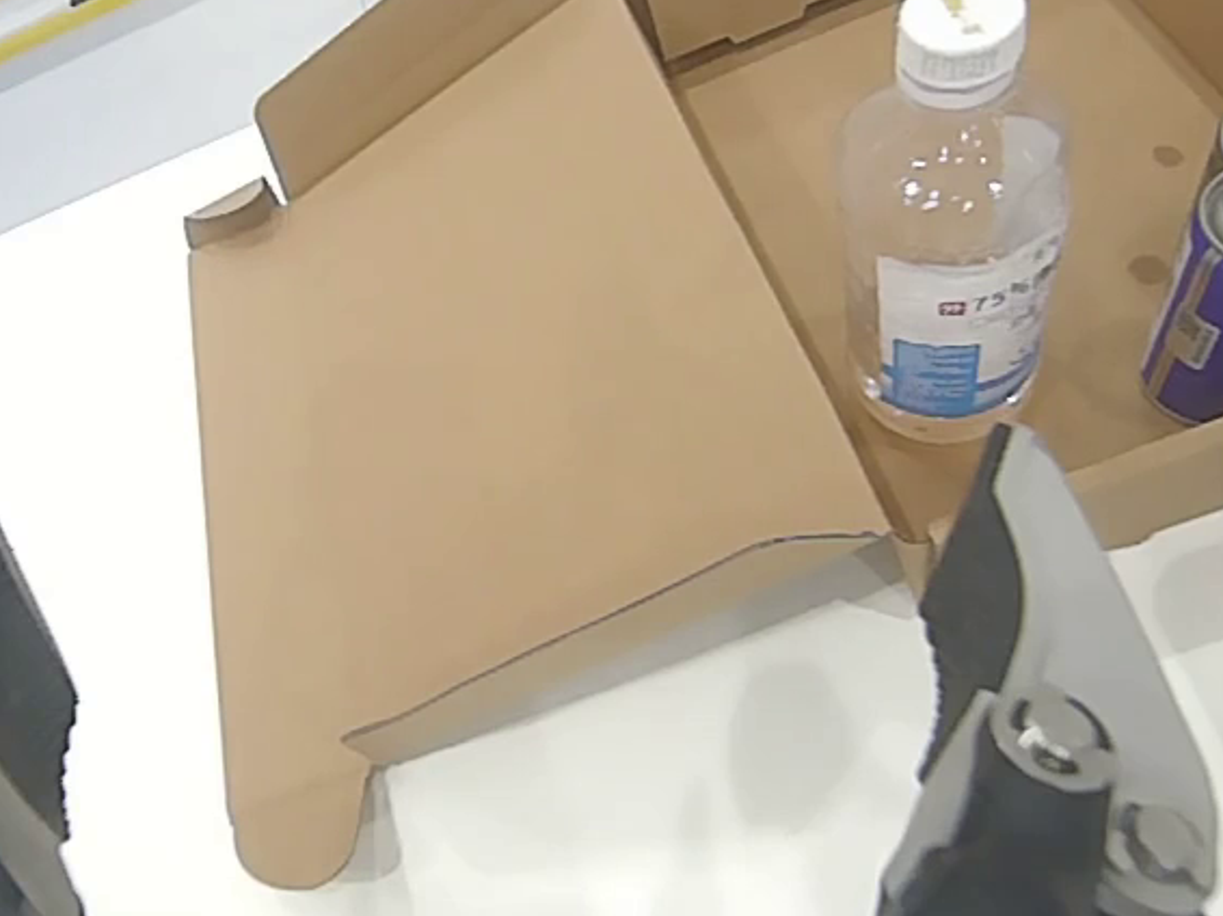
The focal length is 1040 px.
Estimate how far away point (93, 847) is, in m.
0.417
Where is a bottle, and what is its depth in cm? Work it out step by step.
Pixel: (953, 158)
Edges: (843, 213), (1069, 199)
Size in pixels = sqrt((1069 - 843)^2 + (213 - 199)^2) = 226 px
True size: about 6.1 cm
Distance = focal length * true size / size in pixels = 1040 * 6.1 / 226 = 28.1 cm
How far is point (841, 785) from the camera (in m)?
0.343
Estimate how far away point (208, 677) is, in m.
0.440
